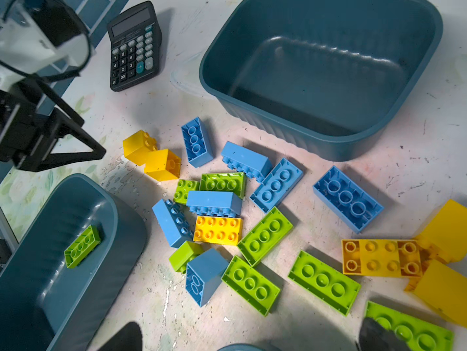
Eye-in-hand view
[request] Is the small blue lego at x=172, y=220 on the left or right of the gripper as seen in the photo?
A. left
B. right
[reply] A
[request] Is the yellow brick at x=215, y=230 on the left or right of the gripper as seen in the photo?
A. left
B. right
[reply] A
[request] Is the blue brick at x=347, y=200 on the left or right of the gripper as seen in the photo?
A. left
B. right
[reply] B
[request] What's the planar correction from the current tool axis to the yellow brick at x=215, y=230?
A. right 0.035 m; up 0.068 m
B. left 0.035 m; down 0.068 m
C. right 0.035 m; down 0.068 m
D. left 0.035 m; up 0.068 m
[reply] B
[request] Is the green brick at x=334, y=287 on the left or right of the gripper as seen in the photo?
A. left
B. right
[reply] B
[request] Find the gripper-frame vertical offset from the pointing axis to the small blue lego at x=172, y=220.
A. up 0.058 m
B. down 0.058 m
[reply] B
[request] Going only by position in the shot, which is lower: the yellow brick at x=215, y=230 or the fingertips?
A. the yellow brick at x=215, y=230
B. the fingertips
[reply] B
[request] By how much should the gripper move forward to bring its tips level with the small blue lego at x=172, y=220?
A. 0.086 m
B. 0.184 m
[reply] B
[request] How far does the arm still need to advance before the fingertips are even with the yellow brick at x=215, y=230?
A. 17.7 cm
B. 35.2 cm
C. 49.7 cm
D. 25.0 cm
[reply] A
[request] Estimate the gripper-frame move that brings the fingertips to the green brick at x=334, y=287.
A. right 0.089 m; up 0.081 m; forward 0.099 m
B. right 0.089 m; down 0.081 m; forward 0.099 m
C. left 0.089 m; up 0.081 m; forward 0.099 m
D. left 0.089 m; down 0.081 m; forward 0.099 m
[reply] B
